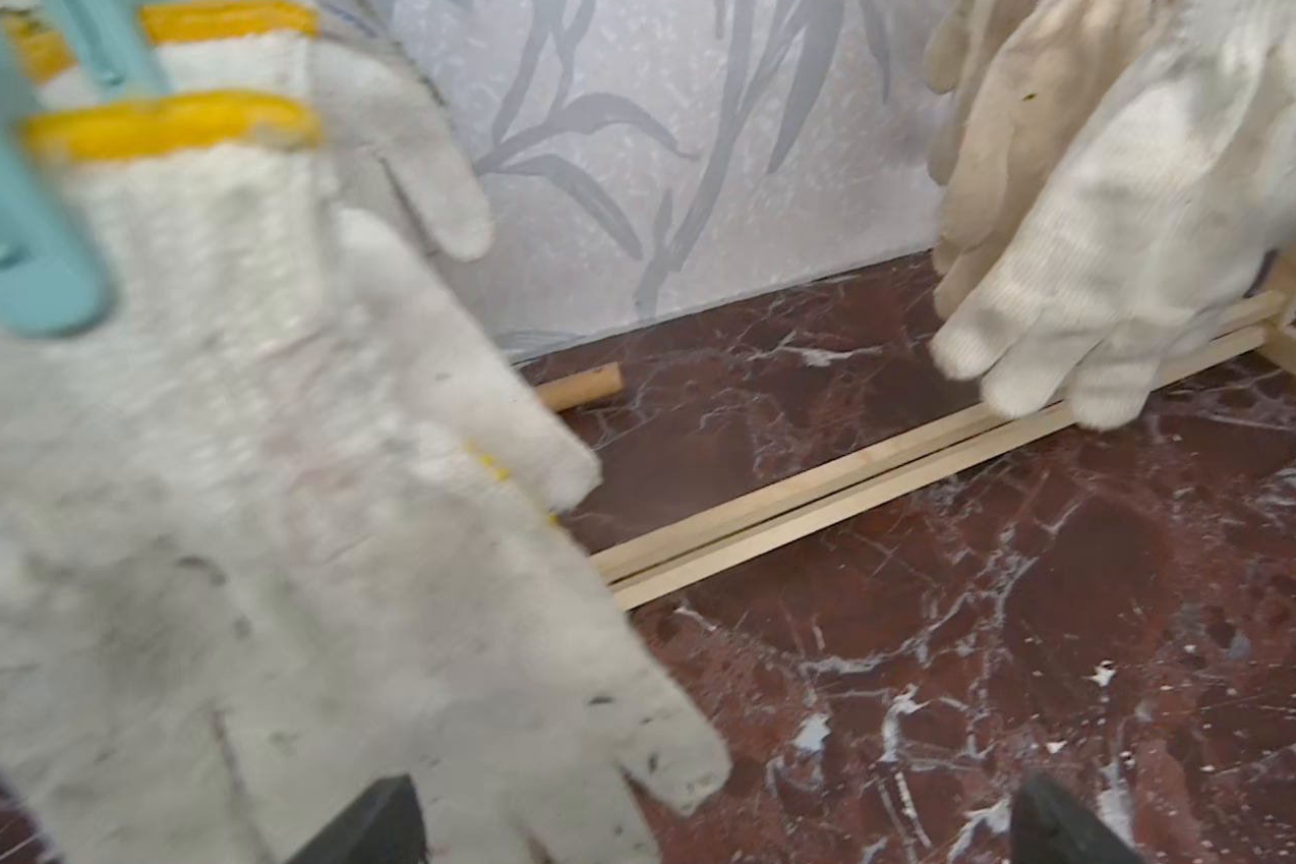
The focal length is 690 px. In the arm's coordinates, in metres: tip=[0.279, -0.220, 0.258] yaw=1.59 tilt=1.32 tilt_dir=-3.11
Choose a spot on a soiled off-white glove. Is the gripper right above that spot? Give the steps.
Soiled off-white glove: at (1183, 187)
Spot straight below the gripper: below the image
Error right in the image ≈ 0.164 m
Error up in the image ≈ 0.188 m
Image right, in the arm's axes = (cos(yaw), sin(yaw)) = (cos(1.59), sin(1.59)) = (-0.019, 1.000)
Image up, in the arm's axes = (-sin(yaw), cos(yaw)) = (-1.000, -0.019)
Move = error right * image right + error up * image up = 0.164 * (-0.019, 1.000) + 0.188 * (-1.000, -0.019) = (-0.191, 0.160) m
New position = tip + move = (0.279, -0.220) + (-0.191, 0.160) = (0.088, -0.060) m
Distance to move = sqrt((-0.191)^2 + 0.160^2) = 0.249 m
Lined up (within 0.02 m)? 0.249 >= 0.02, so no
